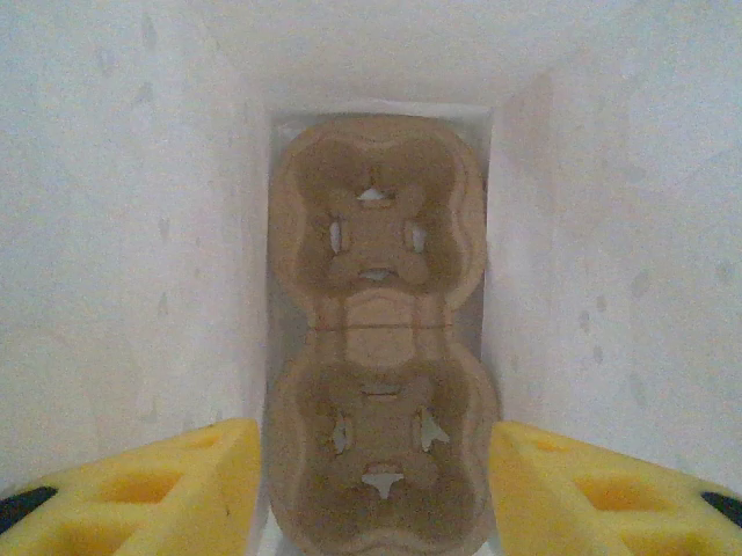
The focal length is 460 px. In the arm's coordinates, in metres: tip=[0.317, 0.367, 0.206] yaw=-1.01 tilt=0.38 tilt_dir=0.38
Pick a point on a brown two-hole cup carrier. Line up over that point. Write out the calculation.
Brown two-hole cup carrier: at (377, 348)
Going straight down, the gripper lands at: (354, 322)
Gap right in the image ~ 0.011 m
Gap up in the image ~ -0.013 m
Image right, in the arm's axes = (cos(yaw), sin(yaw)) = (cos(-1.01), sin(-1.01)) = (0.532, -0.847)
Image up, in the arm's axes = (-sin(yaw), cos(yaw)) = (0.847, 0.532)
Move = gap right * image right + gap up * image up = 0.011 * (0.532, -0.847) + (-0.013) * (0.847, 0.532) = (-0.005, -0.016) m
Goal = tip + move = (0.317, 0.367) + (-0.005, -0.016) = (0.312, 0.351) m
Length of the move = sqrt((-0.005)**2 + (-0.016)**2) = 0.017 m
Already lined up (within 0.02 m)? 0.017 < 0.02, so yes
